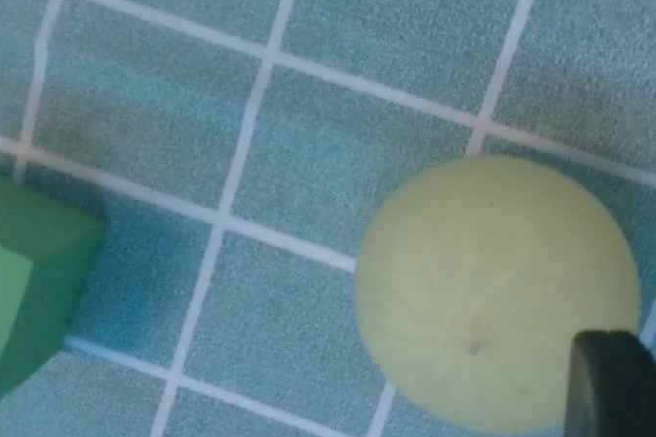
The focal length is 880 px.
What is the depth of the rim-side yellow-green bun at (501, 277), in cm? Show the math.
Actual size ≈ 5.1 cm
Edges: (403, 395), (579, 184)
Apparent size = √((579 − 403)² + (395 − 184)²) = 275 px
Distance = focal length × actual size ÷ apparent size = 880 × 5.1 ÷ 275 = 16.3 cm
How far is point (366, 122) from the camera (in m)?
0.190
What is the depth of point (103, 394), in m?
0.210
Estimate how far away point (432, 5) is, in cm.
18.5
